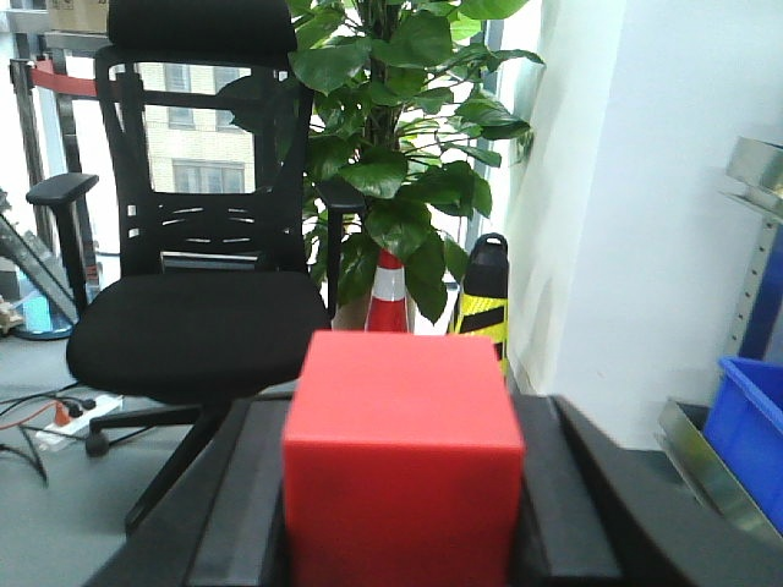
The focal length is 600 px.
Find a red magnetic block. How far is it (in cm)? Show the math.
Pixel: (404, 445)
Opposite edges: (284, 459), (521, 459)
Span in the image = 521 - 284 = 237 px
True span ≈ 2.9 cm
Distance from the camera = focal length · true span / span in the image = 600 · 2.9 / 237 = 7.3 cm
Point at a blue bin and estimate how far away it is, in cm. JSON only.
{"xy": [743, 428], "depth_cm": 105.1}
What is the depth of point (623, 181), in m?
1.228
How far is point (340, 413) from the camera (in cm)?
7.8
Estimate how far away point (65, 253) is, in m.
1.243
